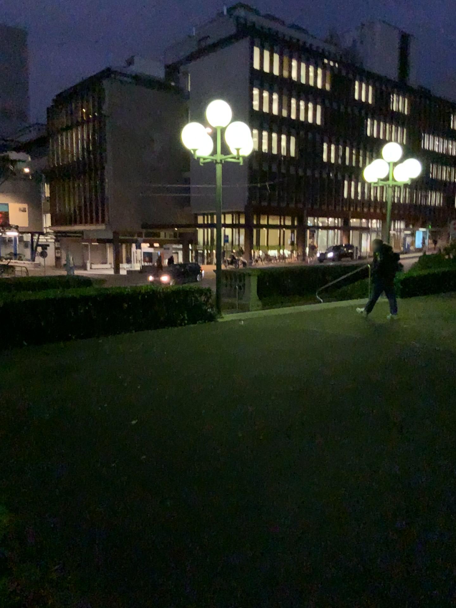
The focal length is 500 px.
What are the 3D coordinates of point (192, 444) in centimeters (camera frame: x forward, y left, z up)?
(395, 27, -115)

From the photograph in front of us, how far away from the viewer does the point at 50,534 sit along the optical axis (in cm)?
274

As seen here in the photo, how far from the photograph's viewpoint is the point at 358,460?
366cm

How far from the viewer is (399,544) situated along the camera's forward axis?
2.66 meters

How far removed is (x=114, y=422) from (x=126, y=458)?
739mm

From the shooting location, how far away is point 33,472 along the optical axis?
348 centimetres

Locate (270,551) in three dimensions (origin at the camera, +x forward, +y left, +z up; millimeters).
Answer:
(2598, -225, -1308)

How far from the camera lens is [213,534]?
2748 millimetres

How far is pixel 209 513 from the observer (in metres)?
2.96

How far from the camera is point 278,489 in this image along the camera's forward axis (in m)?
3.23

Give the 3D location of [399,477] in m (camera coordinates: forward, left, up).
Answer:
(3.40, -1.16, -1.22)

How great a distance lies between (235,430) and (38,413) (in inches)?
72.2

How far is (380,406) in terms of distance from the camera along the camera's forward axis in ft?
16.0

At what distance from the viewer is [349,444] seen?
396cm
